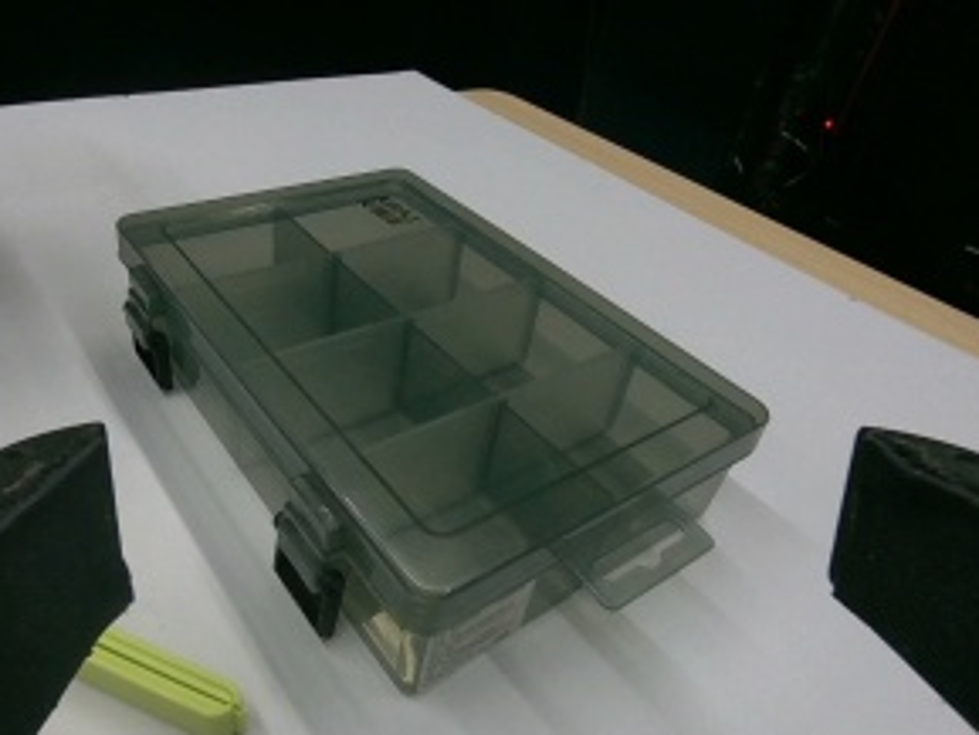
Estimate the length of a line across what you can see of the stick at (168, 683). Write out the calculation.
Physical size ≈ 1.5 cm
Opposite edges: (153, 717), (181, 659)
Size in the image = √((181 - 153)² + (717 - 659)²) = 64 px
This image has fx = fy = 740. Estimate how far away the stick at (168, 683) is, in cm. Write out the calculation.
Depth = focal length × physical size / size in the image = 740 × 1.5 / 64 = 17.3 cm
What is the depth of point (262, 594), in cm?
20.7
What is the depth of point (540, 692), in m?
0.193
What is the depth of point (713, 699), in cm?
19.7
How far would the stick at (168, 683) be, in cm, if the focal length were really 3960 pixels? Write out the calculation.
Depth = focal length × physical size / size in the image = 3960 × 1.5 / 64 = 92.8 cm
